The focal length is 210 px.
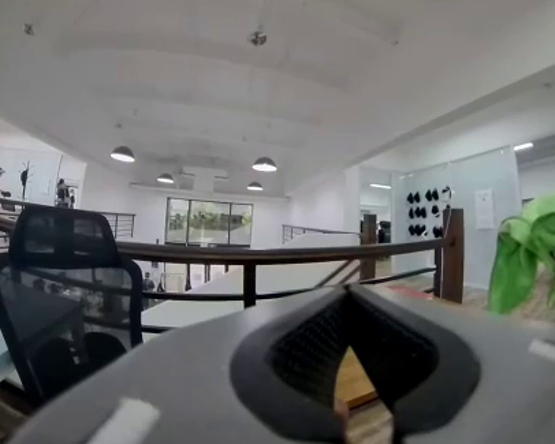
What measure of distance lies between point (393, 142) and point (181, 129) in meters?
4.708

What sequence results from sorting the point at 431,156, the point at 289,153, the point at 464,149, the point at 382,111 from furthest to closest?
the point at 289,153 > the point at 431,156 > the point at 464,149 > the point at 382,111

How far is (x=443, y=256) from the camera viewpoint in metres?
1.330

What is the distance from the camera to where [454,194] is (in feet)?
9.035

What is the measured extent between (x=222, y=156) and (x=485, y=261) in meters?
6.500

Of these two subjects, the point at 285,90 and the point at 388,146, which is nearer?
the point at 388,146

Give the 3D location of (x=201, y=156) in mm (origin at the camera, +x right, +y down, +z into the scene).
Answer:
(-2212, -1783, 5785)

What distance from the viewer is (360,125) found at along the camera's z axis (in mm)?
2623

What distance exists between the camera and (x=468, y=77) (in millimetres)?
942

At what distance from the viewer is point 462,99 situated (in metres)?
1.043

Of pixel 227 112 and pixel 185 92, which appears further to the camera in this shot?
pixel 227 112

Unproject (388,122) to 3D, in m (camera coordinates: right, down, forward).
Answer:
(1.290, -1.196, 2.011)

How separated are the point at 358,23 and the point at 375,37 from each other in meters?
0.295

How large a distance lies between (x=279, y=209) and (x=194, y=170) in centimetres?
271.1

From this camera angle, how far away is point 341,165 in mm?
3258

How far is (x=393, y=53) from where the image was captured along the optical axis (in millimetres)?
1800

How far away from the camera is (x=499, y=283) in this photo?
0.150 metres

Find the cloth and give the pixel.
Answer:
(542, 235)
